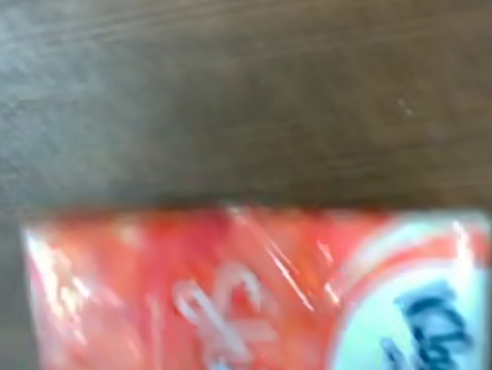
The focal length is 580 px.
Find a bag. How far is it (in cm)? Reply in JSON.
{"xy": [268, 336], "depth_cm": 8.7}
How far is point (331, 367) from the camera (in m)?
0.09
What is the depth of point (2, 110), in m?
0.12
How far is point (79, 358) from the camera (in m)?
0.09
